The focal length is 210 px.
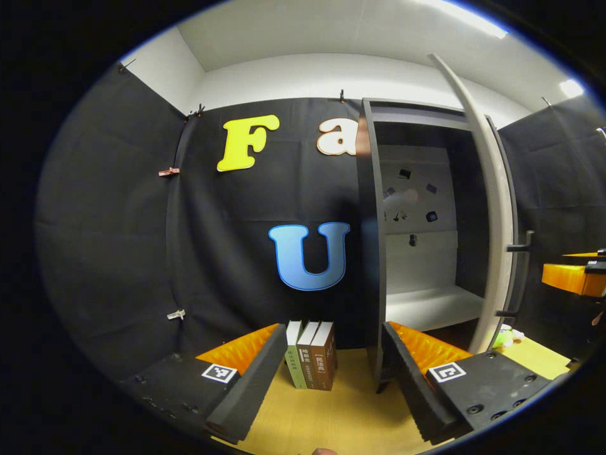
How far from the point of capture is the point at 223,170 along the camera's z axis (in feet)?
2.607

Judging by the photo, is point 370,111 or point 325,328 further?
point 325,328

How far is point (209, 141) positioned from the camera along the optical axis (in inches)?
31.37

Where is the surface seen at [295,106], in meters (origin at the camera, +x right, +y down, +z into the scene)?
(-0.063, -0.665, 0.820)

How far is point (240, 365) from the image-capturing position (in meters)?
0.086

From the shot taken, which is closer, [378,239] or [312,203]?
[378,239]

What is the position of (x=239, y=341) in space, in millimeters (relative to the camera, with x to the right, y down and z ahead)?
(-47, 87, 113)

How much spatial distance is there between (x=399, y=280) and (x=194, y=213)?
857 mm

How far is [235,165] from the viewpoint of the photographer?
79.5 centimetres

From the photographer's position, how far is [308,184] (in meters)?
0.794

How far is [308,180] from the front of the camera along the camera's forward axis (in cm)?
79.5

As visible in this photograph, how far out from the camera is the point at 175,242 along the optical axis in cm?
73.4

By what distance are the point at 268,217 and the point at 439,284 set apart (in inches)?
28.71

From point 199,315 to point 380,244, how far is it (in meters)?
0.826

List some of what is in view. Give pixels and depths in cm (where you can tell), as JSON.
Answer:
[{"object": "pale shelf", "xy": [432, 306], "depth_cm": 45.7}, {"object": "dark handle", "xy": [518, 249]}, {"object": "dark cabinet", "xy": [372, 240]}]

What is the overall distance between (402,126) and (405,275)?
1.824ft

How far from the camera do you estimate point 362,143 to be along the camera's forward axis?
0.478 metres
